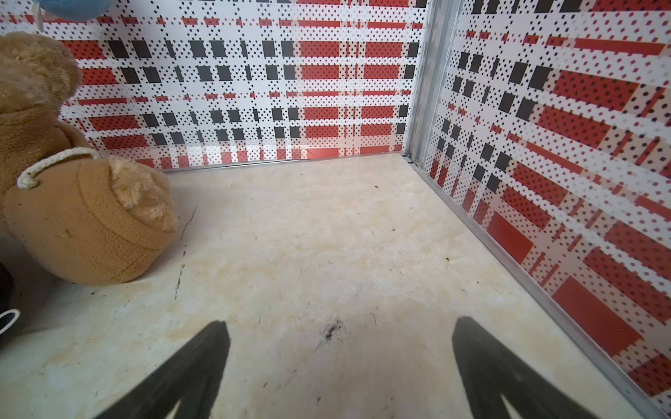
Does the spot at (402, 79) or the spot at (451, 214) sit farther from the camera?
the spot at (402, 79)
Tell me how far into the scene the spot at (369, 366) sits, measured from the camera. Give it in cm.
~19.1 cm
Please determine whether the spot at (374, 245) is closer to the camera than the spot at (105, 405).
no
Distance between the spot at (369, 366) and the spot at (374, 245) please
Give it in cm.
~13.1 cm
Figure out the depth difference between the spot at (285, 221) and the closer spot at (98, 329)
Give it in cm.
~11.9 cm
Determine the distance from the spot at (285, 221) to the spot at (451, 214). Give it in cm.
~24.2 cm
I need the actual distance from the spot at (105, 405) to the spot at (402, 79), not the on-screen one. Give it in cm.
~55.8 cm
